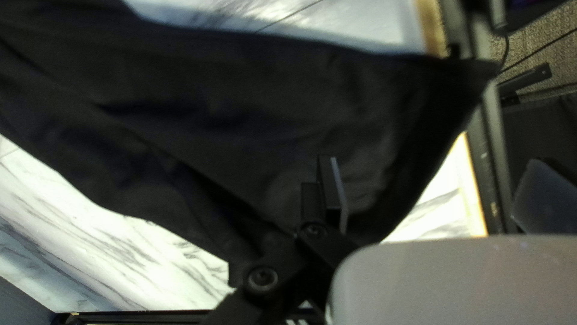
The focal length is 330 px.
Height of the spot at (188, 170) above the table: 1.8 cm
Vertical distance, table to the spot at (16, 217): 0.0 cm
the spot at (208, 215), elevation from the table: 3.5 cm
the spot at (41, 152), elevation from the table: 1.8 cm
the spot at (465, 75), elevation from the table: 1.6 cm
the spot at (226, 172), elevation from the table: 2.5 cm
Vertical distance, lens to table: 19.3 cm
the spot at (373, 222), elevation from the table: 1.6 cm
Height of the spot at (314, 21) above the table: 0.0 cm
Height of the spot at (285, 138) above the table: 1.5 cm
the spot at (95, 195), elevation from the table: 2.4 cm
